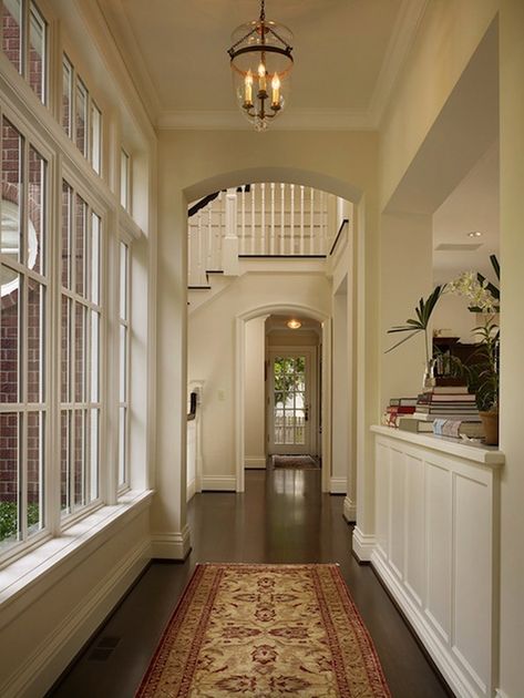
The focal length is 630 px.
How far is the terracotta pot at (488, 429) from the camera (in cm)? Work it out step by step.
Edges: (489, 410), (492, 446)
Real size ~ 13.5 cm
Size in pixels = sqrt((492 - 489)**2 + (446 - 410)**2) = 36 px
Depth = focal length * real size / size in pixels = 630 * 13.5 / 36 = 236.2 cm
